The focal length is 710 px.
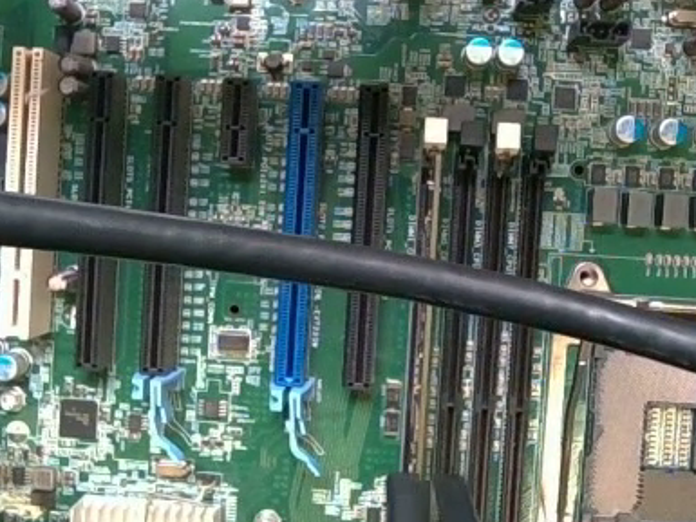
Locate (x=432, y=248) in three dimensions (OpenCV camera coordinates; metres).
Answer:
(0.026, -0.004, 0.215)

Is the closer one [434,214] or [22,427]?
[434,214]

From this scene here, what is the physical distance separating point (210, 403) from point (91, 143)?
3.44 inches

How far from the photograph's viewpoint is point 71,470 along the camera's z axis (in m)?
0.230

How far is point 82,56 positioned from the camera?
21.6cm

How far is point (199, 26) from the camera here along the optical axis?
0.219 metres

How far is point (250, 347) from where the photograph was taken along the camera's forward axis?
224 mm

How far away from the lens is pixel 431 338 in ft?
0.716

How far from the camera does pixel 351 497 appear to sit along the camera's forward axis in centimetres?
22.5

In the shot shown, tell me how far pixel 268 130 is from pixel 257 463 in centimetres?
10.4

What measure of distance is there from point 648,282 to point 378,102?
0.099 meters

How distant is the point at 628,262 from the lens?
21.5 cm

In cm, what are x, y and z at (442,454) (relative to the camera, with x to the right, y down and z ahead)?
(2.9, 5.9, 22.0)

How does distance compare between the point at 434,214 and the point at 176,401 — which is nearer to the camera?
the point at 434,214

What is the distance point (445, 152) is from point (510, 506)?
110mm

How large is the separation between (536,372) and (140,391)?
119mm

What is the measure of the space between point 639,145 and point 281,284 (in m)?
0.117

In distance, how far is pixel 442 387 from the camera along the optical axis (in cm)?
21.9

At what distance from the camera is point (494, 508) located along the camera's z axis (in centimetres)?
22.0

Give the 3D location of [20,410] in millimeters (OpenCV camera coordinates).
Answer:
(-103, 47, 230)
